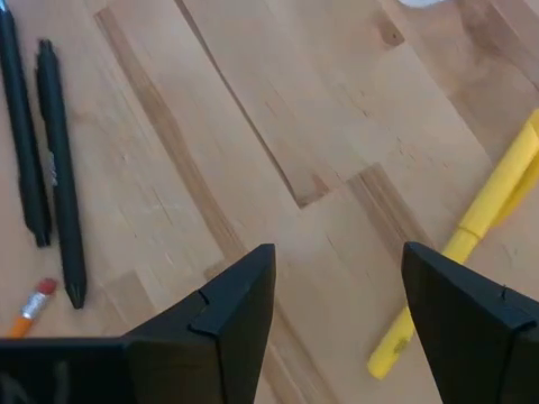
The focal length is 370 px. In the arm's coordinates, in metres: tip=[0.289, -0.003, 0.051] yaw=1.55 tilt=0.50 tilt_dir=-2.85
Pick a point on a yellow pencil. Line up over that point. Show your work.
Yellow pencil: at (483, 213)
Where the gripper would land: (359, 257)
Offset right in the picture ≈ 0.055 m
Offset up in the picture ≈ 0.019 m
Picture right, in the arm's axes = (cos(yaw), sin(yaw)) = (cos(1.55), sin(1.55)) = (0.021, 1.000)
Picture up, in the arm's axes = (-sin(yaw), cos(yaw)) = (-1.000, 0.021)
Move = offset right · picture right + offset up · picture up = 0.055 · (0.021, 1.000) + 0.019 · (-1.000, 0.021) = (-0.018, 0.055) m
Target = tip + move = (0.289, -0.003) + (-0.018, 0.055) = (0.271, 0.052) m
Length of the move = √((-0.018)² + 0.055²) = 0.058 m
Lined up already (within 0.02 m)? 0.058 ≥ 0.02, so no
